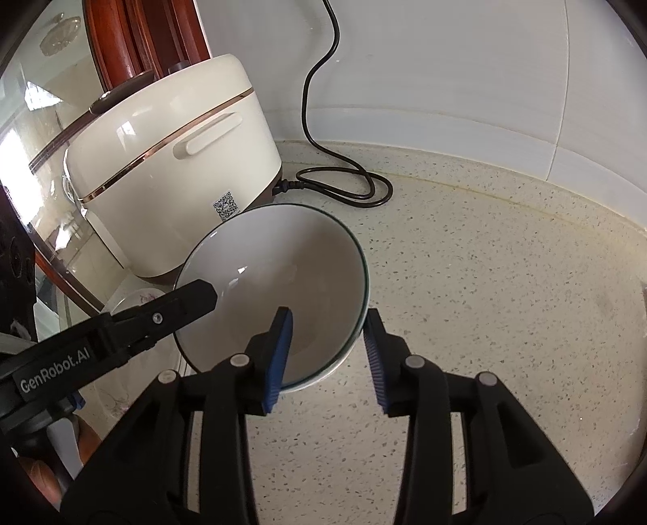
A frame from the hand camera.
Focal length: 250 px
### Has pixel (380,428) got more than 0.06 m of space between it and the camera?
Yes.

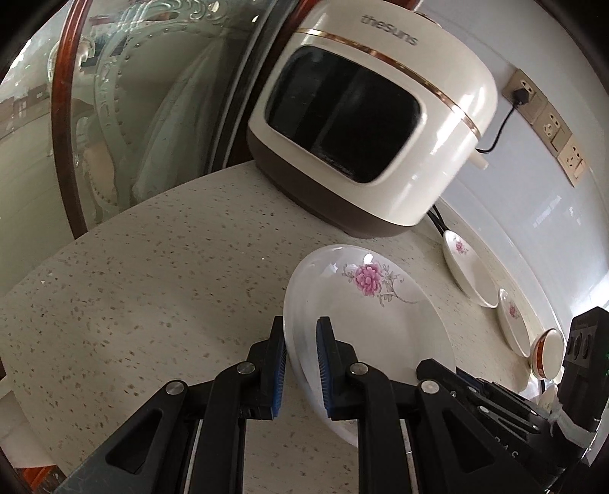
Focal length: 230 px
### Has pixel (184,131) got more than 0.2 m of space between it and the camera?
Yes.

